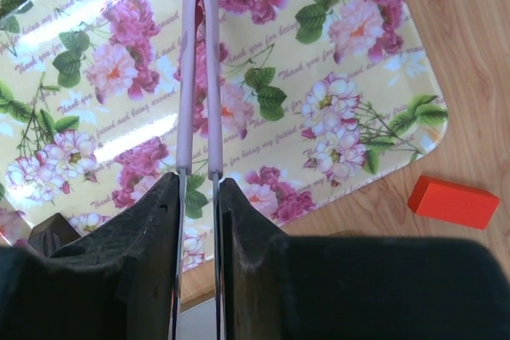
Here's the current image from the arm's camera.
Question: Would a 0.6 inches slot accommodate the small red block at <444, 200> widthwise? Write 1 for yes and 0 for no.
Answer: 0

